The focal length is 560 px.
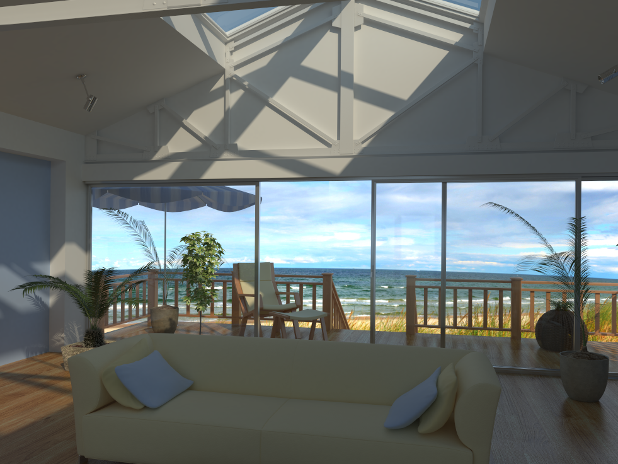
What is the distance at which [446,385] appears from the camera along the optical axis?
9.23 ft

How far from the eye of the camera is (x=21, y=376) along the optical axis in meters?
5.32

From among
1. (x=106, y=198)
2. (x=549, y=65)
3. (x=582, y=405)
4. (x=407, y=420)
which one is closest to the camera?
(x=407, y=420)

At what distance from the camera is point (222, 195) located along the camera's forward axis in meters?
6.42

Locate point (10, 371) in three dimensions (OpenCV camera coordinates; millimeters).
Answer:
(-2943, 1375, 5480)

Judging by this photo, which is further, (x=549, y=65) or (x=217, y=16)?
(x=217, y=16)

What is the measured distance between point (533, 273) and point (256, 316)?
117 inches

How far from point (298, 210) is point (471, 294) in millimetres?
7296

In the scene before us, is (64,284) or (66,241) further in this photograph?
(66,241)

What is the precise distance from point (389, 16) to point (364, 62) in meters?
0.55

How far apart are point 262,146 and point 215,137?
0.58 meters

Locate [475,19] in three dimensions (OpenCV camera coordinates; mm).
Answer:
(1697, -2161, 5701)

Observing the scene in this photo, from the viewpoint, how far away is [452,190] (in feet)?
19.0

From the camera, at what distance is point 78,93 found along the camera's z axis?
566cm

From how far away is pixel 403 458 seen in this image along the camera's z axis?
278 cm

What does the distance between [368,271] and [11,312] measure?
807 centimetres

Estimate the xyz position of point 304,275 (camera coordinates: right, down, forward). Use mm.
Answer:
(-65, 643, 8194)

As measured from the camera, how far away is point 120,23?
4737 millimetres

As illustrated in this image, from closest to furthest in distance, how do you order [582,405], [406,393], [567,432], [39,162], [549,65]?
[406,393], [567,432], [582,405], [549,65], [39,162]

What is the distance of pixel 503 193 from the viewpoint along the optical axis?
5683mm

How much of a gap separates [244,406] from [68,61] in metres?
3.56

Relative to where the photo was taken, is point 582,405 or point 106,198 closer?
point 582,405

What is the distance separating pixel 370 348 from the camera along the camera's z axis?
3619 mm
